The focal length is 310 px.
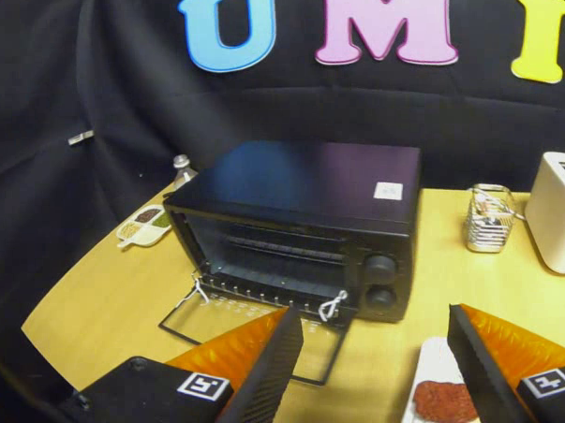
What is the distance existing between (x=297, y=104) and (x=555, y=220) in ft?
2.208

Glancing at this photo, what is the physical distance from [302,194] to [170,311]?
340mm

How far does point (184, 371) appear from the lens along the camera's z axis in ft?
0.281

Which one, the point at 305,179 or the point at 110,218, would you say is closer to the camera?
the point at 305,179

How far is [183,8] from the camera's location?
2.227ft

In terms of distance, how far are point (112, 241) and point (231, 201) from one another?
1.809 ft

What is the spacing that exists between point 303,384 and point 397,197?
0.291m

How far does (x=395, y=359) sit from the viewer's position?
32.8 cm

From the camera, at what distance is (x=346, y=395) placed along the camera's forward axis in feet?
0.986

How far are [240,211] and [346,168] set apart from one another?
0.520 feet

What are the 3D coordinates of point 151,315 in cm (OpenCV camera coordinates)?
(-24.6, 20.9, 48.2)

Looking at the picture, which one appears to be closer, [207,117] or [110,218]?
[207,117]

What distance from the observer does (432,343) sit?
290 mm

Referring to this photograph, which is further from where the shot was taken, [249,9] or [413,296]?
[249,9]

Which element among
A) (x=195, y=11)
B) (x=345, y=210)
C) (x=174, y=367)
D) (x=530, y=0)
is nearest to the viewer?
(x=174, y=367)

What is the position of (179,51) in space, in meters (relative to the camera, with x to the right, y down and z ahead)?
(-0.347, -0.515, 0.764)

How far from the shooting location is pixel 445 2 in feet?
1.571

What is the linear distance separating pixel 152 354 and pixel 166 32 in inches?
36.35

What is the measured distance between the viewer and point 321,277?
0.445 m

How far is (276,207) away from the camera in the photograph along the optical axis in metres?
0.351

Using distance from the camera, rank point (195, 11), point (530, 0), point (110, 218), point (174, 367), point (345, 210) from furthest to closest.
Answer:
point (110, 218), point (195, 11), point (530, 0), point (345, 210), point (174, 367)

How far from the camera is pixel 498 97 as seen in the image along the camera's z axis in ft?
1.872

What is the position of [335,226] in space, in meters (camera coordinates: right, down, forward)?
(0.053, 0.017, 0.304)
